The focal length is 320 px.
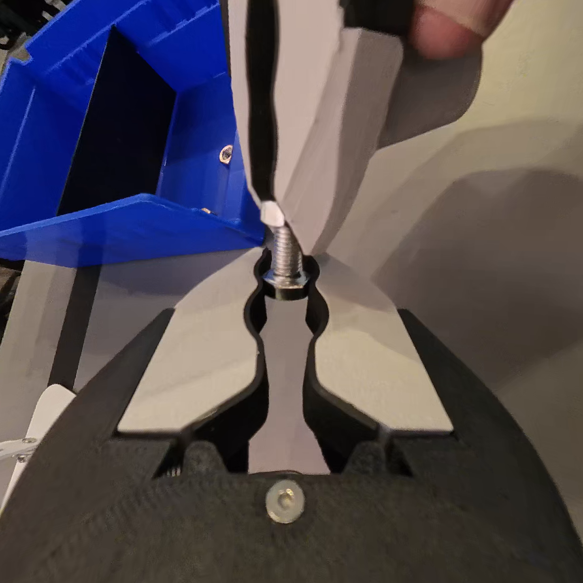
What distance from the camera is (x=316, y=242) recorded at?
9.1cm

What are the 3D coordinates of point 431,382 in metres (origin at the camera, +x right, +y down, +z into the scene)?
(0.031, 0.020, 0.074)

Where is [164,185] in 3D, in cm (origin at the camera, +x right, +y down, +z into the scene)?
(-12.5, -10.5, 30.6)

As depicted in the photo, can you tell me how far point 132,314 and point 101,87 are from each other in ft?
0.637

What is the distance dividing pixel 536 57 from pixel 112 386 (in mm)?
249

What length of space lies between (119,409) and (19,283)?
479mm

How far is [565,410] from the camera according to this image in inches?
5.40

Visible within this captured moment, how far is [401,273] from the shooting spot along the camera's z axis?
0.596 feet

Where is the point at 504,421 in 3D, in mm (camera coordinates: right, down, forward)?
(43, 26, 66)

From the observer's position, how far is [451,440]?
63 millimetres

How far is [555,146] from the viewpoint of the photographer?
15.8cm

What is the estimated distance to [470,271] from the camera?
165mm

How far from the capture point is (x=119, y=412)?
0.066 m

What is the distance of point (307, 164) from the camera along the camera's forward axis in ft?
0.242

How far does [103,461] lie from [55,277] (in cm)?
40.5

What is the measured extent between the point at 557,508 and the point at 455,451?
0.61 inches

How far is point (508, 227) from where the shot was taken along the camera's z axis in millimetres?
161

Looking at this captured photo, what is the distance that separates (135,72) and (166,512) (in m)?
0.356
